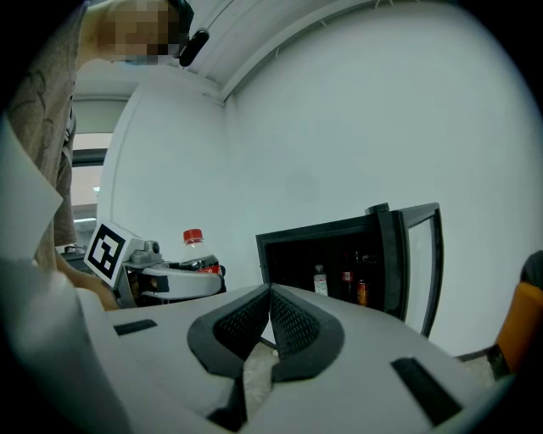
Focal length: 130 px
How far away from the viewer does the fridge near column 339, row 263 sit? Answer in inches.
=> 20.2 in
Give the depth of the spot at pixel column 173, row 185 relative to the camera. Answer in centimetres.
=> 76.5 cm
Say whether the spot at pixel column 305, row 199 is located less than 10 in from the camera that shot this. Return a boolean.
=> false
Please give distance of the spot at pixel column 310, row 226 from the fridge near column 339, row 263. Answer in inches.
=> 13.3 in
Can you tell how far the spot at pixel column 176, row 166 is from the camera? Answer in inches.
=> 31.6 in
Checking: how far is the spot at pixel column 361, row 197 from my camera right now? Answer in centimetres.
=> 55.0 cm
